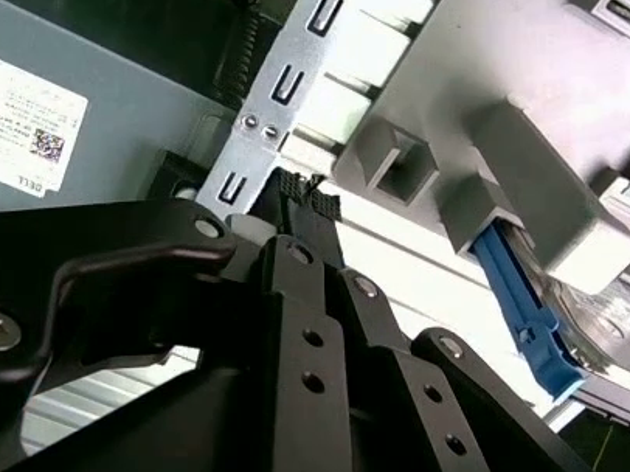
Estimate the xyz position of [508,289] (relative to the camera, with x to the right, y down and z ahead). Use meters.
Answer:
(0.097, 0.027, 0.317)

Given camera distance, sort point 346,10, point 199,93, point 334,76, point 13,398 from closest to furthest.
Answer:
1. point 13,398
2. point 346,10
3. point 199,93
4. point 334,76

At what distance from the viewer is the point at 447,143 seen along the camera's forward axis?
0.371 metres

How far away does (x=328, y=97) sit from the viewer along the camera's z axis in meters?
0.358

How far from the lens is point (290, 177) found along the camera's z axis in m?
0.166

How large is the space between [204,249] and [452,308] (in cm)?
35.7

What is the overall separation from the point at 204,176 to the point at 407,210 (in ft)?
0.713

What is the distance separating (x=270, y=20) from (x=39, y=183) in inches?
6.42

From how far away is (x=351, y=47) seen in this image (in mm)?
343

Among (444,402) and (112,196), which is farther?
(112,196)

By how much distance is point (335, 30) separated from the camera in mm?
171

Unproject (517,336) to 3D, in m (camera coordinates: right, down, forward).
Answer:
(0.094, 0.047, 0.295)

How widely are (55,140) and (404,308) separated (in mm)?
295

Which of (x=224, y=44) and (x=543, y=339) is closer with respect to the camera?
(x=224, y=44)

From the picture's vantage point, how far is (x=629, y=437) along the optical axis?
1.700 metres

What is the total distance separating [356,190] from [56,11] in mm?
231

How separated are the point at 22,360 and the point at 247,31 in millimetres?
241

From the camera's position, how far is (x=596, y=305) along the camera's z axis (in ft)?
1.040

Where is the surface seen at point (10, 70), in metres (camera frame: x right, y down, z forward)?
(-0.096, -0.052, 0.187)

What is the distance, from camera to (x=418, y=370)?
10.1 centimetres

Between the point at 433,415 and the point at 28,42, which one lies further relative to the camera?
the point at 28,42

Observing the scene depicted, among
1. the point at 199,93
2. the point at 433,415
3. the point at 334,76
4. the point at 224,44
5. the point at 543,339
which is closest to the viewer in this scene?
the point at 433,415

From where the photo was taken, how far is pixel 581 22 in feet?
1.106
